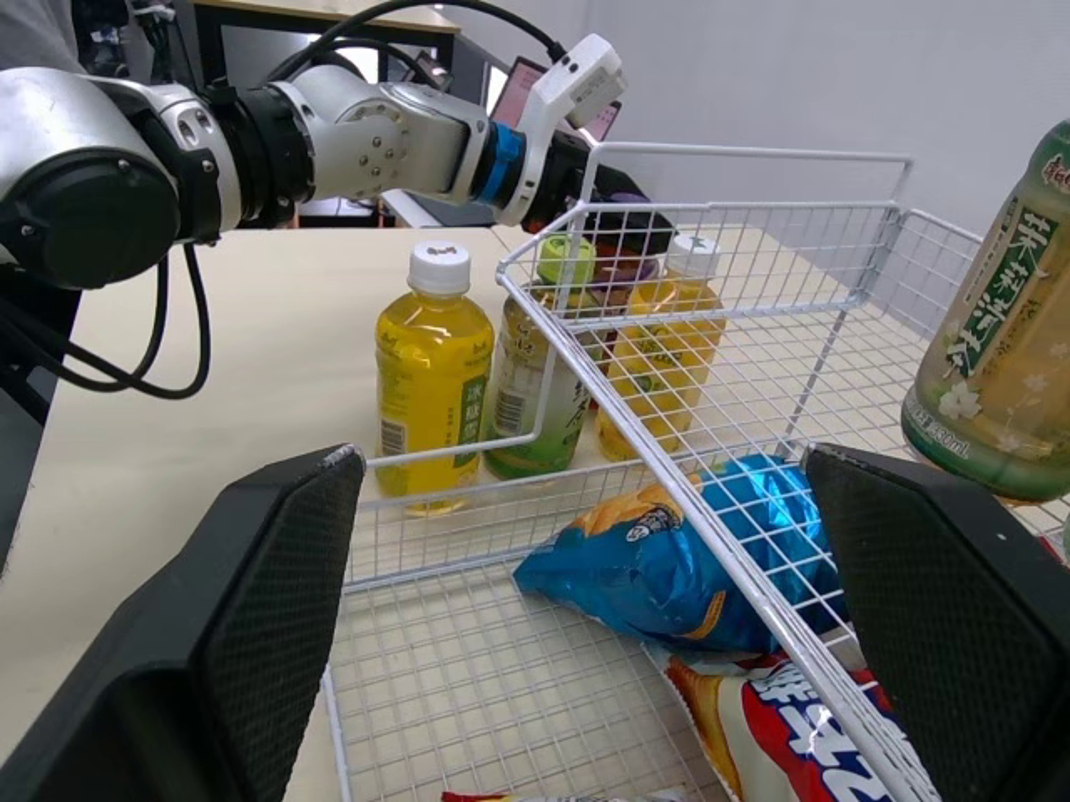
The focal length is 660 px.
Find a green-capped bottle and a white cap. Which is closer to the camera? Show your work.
Green-capped bottle: pixel (987, 408), depth ≈ 21.3 cm
White cap: pixel (440, 266), depth ≈ 33.1 cm
Depths: 21.3 < 33.1
Closer: green-capped bottle
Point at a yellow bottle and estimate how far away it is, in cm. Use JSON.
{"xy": [659, 368], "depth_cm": 41.2}
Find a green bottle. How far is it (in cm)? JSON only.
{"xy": [522, 343], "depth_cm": 38.5}
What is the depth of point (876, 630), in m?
0.082
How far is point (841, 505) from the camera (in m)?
0.093
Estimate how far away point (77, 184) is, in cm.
23.6
